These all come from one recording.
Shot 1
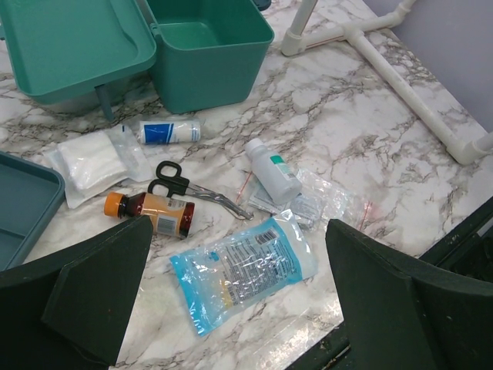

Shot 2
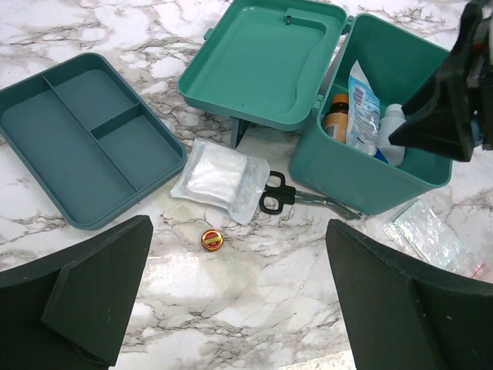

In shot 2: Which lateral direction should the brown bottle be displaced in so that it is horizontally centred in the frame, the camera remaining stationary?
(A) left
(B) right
(A) left
